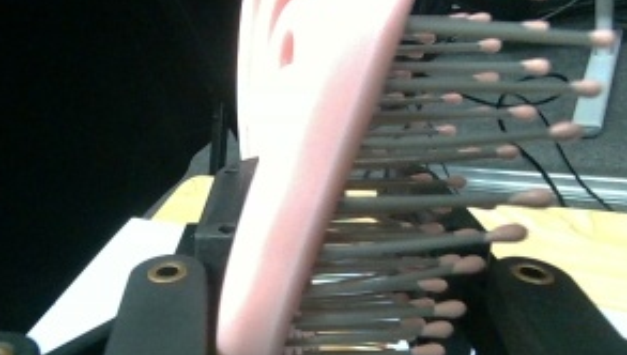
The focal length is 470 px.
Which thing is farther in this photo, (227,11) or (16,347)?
(227,11)

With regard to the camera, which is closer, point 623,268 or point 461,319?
point 461,319

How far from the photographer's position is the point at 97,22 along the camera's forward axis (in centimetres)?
110.5

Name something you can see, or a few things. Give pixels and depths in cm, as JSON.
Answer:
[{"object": "bristles", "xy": [422, 240], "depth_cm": 7.2}]

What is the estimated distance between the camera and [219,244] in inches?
3.08

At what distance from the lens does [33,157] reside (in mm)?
1014

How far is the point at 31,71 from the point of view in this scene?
988 millimetres

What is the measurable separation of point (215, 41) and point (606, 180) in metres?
1.068

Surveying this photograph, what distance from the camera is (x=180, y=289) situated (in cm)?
6.9

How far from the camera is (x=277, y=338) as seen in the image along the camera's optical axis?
0.061 meters

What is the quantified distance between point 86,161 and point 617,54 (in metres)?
1.543

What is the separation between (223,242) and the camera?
0.078 m

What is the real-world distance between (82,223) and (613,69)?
154.7 centimetres

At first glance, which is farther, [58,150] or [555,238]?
[58,150]

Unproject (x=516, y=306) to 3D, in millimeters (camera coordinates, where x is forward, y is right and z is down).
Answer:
(68, 28, 18)

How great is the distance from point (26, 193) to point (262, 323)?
1151 millimetres

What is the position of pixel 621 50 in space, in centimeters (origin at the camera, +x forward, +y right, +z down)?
(147.6, 92.6, -38.5)

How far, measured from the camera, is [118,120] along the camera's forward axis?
3.930 feet
